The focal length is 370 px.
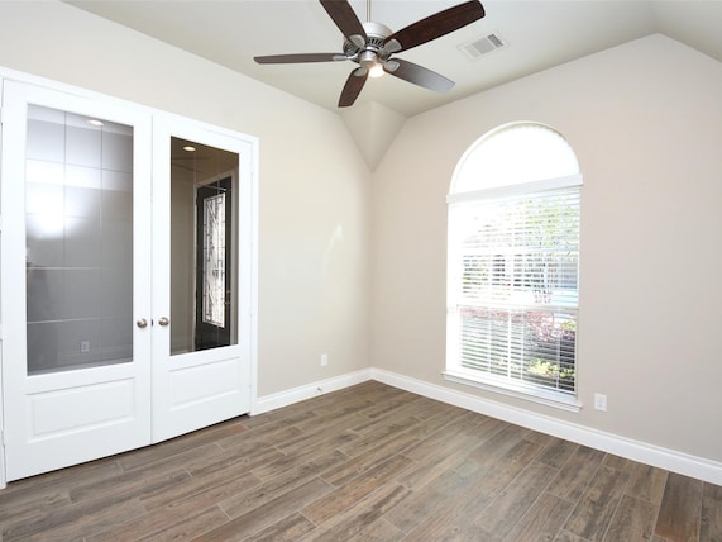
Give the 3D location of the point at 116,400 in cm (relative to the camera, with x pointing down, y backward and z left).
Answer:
(98, -273, 185)

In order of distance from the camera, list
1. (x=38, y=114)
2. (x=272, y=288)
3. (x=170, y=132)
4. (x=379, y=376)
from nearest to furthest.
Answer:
(x=38, y=114) < (x=170, y=132) < (x=272, y=288) < (x=379, y=376)

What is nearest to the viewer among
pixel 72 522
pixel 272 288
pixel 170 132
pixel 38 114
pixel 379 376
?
pixel 72 522

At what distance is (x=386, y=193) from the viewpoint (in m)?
4.59

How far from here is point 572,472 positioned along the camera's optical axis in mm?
2623

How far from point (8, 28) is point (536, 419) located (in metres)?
4.90

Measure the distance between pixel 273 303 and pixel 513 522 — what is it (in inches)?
104

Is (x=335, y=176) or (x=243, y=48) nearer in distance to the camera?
(x=243, y=48)

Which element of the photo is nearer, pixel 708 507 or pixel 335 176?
pixel 708 507

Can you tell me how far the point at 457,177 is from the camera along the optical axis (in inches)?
156

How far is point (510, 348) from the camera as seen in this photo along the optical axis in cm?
361

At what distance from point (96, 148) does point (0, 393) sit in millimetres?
1755

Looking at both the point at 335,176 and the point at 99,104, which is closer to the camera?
the point at 99,104

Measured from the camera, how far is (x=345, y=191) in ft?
14.5

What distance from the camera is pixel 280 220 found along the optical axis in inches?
148

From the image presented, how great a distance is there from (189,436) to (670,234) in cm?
410

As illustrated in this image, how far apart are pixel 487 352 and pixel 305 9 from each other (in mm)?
3384

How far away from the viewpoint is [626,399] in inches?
113

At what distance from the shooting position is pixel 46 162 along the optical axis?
8.12ft

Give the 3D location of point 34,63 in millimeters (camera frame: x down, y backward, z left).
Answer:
(-1374, -2394, 2170)

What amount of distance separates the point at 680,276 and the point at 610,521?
1727 millimetres

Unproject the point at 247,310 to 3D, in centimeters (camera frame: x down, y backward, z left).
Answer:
(38, -350, 110)

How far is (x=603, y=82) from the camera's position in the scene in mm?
2986
